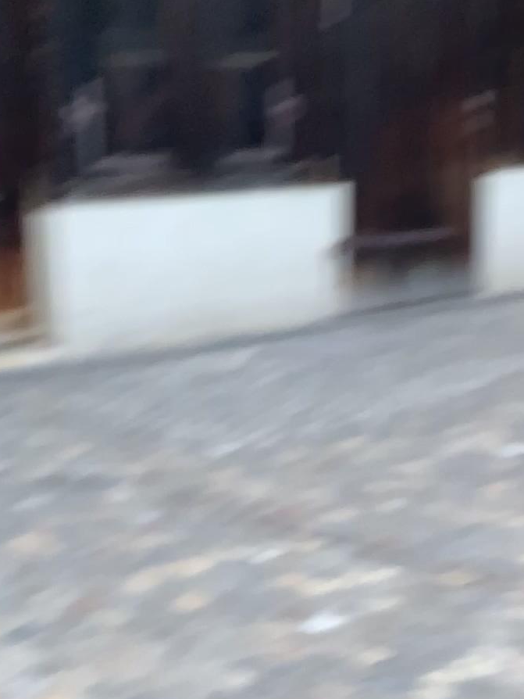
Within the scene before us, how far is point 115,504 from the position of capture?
4222 mm

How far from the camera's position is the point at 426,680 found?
9.40 ft

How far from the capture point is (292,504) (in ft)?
13.8

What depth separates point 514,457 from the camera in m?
4.72
